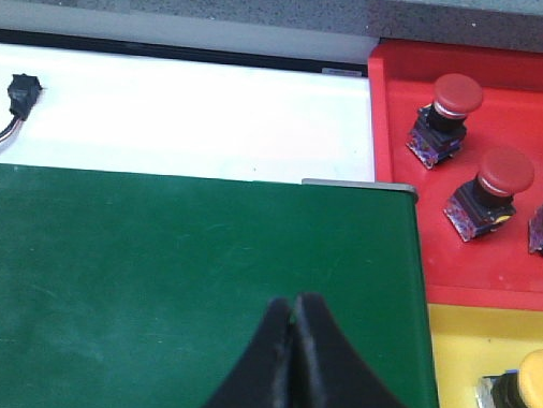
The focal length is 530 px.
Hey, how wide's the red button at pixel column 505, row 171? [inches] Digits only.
1.4
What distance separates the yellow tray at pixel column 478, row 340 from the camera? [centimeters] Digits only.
37.1
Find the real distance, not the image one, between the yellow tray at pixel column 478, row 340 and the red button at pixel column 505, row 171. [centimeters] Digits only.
11.9
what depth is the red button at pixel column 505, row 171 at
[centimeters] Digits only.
35.8
